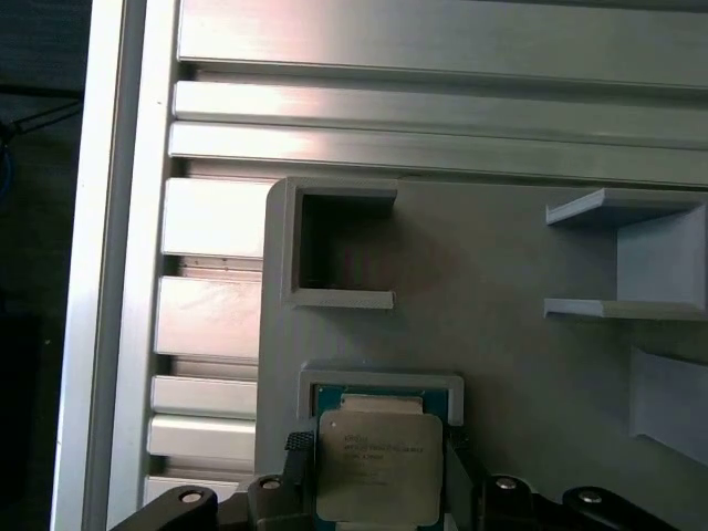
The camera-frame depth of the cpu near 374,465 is 0.146 m.
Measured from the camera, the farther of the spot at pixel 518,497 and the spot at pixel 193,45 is the spot at pixel 193,45.
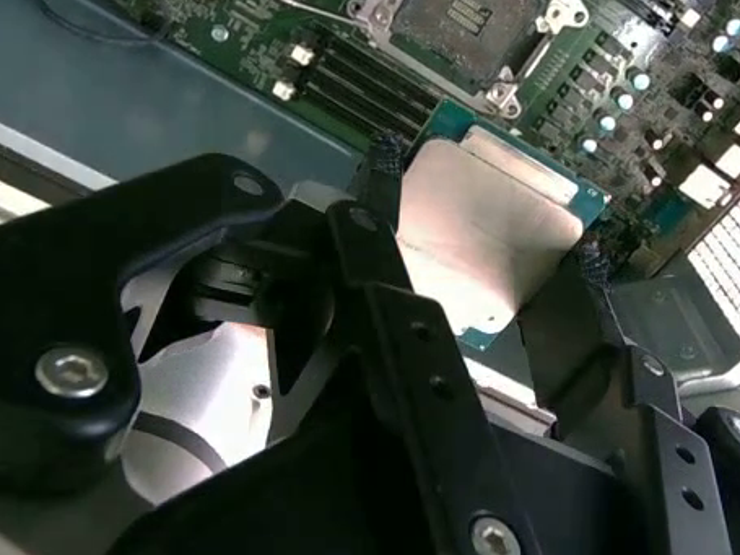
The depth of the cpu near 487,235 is 0.143 m.
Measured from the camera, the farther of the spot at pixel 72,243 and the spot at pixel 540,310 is the spot at pixel 540,310.
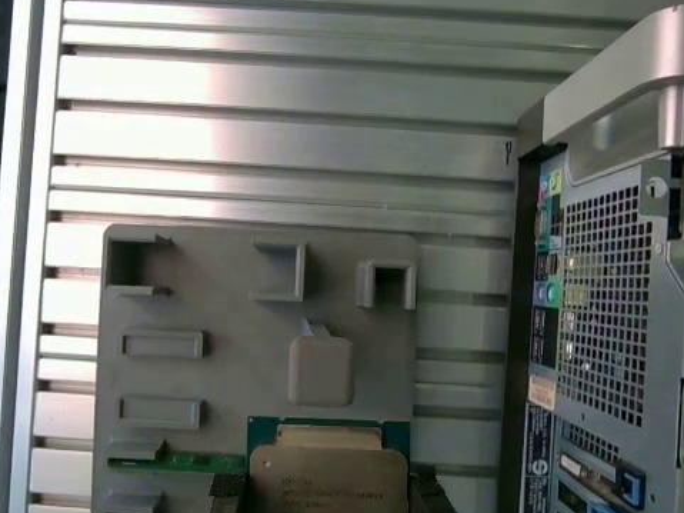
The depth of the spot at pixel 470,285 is 0.403 m.
